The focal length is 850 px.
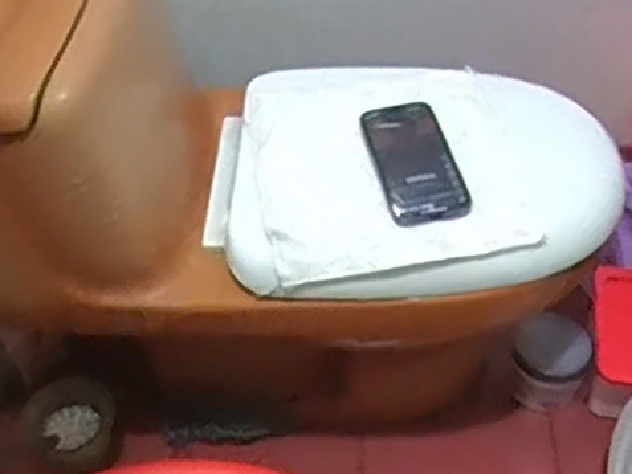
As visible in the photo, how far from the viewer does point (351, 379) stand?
1.13 m

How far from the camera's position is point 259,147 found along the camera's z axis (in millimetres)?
890

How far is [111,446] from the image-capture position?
1059mm

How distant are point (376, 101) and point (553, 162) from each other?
7.81 inches

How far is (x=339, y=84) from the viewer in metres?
0.95

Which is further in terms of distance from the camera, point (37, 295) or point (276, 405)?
point (276, 405)

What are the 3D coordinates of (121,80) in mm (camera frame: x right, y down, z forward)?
(-185, -149, 805)

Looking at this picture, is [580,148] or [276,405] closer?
[580,148]

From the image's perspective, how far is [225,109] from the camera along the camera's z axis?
1.01 metres

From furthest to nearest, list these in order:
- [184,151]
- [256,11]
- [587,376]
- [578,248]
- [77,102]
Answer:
1. [256,11]
2. [587,376]
3. [184,151]
4. [578,248]
5. [77,102]

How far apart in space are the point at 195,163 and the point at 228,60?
52.5cm

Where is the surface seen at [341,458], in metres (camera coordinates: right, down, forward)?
(0.031, 0.276, 1.052)

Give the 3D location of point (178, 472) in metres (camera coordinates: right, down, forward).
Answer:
(-0.139, 0.238, 0.857)

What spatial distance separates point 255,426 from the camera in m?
1.15

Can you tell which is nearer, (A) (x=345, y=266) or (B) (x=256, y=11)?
(A) (x=345, y=266)

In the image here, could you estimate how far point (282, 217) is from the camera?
2.722ft

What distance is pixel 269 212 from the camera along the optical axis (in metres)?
0.83

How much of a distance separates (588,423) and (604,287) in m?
0.18

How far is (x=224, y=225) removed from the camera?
0.86 metres

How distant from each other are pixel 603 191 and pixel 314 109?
0.32 meters

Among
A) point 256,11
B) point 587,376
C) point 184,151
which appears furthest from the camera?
point 256,11

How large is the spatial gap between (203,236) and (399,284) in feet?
0.69

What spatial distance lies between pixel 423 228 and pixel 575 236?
157mm
